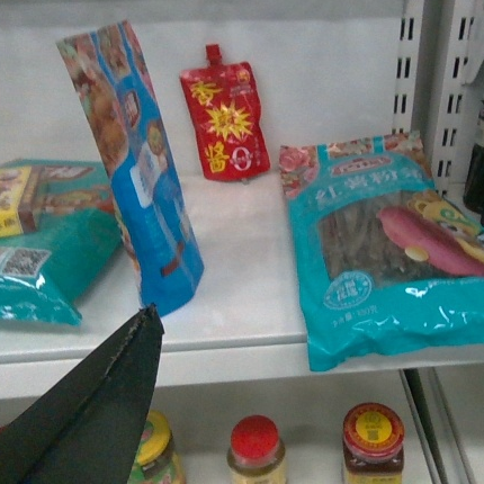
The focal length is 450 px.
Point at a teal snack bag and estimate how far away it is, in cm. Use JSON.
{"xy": [105, 62], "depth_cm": 30.5}
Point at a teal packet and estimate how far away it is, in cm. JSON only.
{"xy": [402, 275], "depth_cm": 36.0}
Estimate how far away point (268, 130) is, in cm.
61.8
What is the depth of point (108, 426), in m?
0.075
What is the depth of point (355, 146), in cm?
62.0
